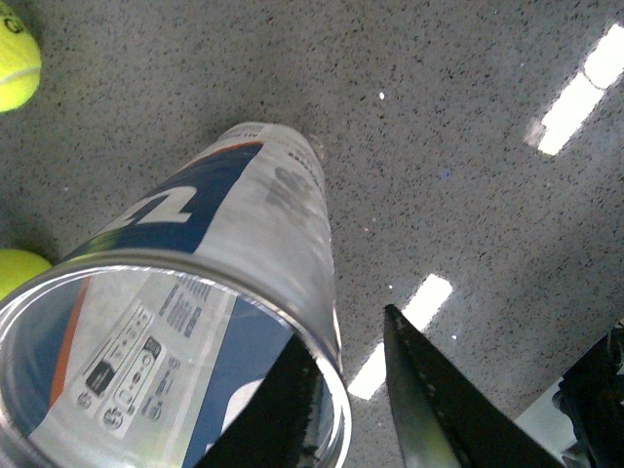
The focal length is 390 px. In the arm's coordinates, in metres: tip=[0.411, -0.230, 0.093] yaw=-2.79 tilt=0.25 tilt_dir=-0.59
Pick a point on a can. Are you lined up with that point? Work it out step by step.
Can: at (137, 346)
Spot straight below the gripper: (345, 321)
Offset right in the image ≈ -0.076 m
Offset up in the image ≈ -0.033 m
Image right, in the arm's axes = (cos(yaw), sin(yaw)) = (cos(-2.79), sin(-2.79)) = (-0.939, -0.344)
Image up, in the arm's axes = (-sin(yaw), cos(yaw)) = (0.344, -0.939)
Move = offset right × image right + offset up × image up = -0.076 × (-0.939, -0.344) + (-0.033) × (0.344, -0.939) = (0.060, 0.057) m
New position = tip + move = (0.411, -0.230) + (0.060, 0.057) = (0.471, -0.173) m
Length of the move = √(0.060² + 0.057²) = 0.083 m
Lined up (within 0.02 m)? 0.083 ≥ 0.02, so no
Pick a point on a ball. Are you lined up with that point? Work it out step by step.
Ball: at (20, 56)
Spot straight below the gripper: (345, 321)
Offset right in the image ≈ -0.195 m
Offset up in the image ≈ 0.077 m
Image right, in the arm's axes = (cos(yaw), sin(yaw)) = (cos(-2.79), sin(-2.79)) = (-0.939, -0.344)
Image up, in the arm's axes = (-sin(yaw), cos(yaw)) = (0.344, -0.939)
Move = offset right × image right + offset up × image up = -0.195 × (-0.939, -0.344) + 0.077 × (0.344, -0.939) = (0.210, -0.005) m
New position = tip + move = (0.411, -0.230) + (0.210, -0.005) = (0.621, -0.235) m
Length of the move = √(0.210² + (-0.005)²) = 0.210 m
Lined up (within 0.02 m)? 0.210 ≥ 0.02, so no
